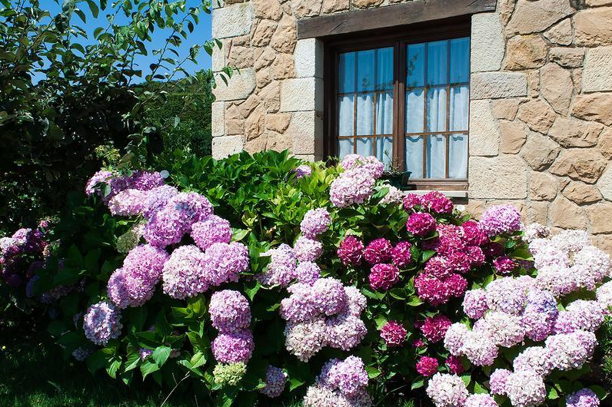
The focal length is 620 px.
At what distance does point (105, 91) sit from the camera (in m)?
3.85

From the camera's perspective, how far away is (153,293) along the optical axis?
3315 mm

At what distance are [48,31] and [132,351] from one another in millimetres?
1720

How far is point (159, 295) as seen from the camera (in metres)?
3.37

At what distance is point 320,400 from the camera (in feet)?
10.3

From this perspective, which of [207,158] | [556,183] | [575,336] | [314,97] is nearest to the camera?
[575,336]

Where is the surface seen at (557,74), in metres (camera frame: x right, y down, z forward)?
(1.91, -0.98, 4.72)

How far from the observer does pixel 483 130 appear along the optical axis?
16.5ft

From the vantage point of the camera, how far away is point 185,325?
319 centimetres

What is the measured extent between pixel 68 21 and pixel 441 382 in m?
2.88

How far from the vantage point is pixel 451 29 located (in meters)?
5.37

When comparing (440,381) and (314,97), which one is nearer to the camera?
(440,381)

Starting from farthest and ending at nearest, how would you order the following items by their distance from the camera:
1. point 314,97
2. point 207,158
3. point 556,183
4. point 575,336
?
point 314,97 > point 556,183 > point 207,158 > point 575,336

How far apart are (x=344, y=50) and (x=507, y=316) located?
142 inches

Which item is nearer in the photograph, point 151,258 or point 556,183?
point 151,258

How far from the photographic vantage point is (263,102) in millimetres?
6129

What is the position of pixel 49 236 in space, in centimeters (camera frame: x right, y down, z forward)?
(-158, 21, 380)

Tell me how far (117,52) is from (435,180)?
3000 mm

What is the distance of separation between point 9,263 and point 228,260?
6.49 ft

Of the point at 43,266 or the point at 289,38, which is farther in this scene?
the point at 289,38

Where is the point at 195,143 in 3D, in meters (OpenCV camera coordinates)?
(-3.08, -1.66, 17.24)

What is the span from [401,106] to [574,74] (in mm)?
1525

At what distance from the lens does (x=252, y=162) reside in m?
3.89
